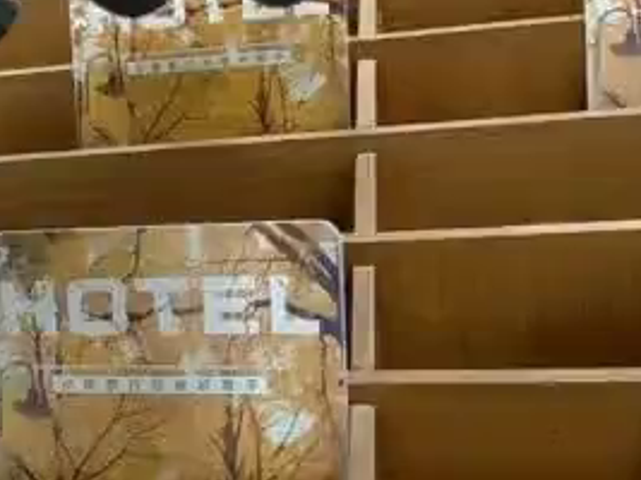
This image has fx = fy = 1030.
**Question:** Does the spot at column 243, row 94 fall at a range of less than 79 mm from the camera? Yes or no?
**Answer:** no

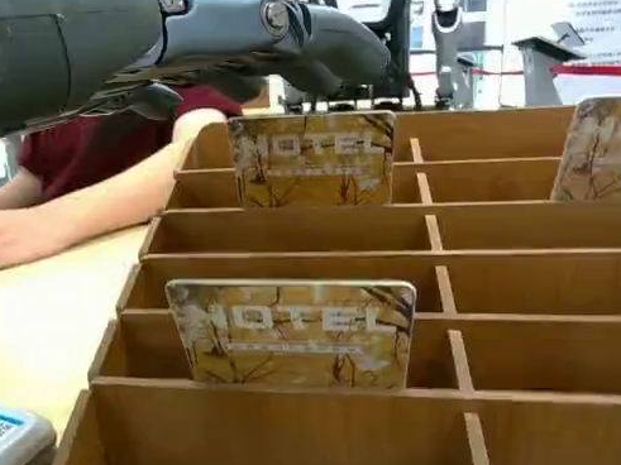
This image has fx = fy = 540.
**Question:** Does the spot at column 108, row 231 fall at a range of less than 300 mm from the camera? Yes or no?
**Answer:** no

